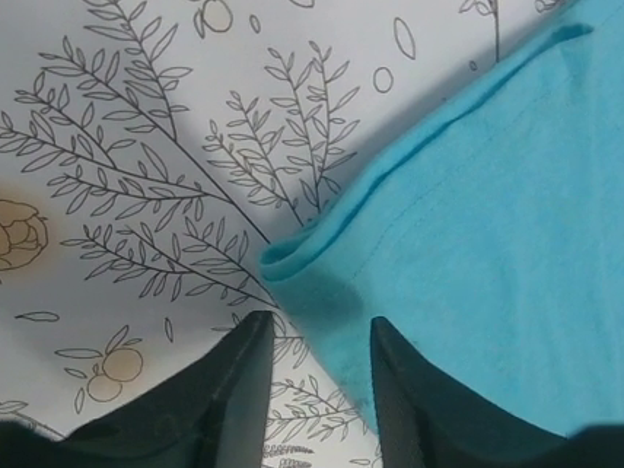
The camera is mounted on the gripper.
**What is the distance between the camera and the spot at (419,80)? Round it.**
around 15 cm

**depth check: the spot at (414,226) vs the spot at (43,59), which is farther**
the spot at (414,226)

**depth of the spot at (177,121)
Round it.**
around 13 cm

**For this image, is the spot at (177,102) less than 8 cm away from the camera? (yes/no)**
no

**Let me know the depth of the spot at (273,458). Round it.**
around 7 cm

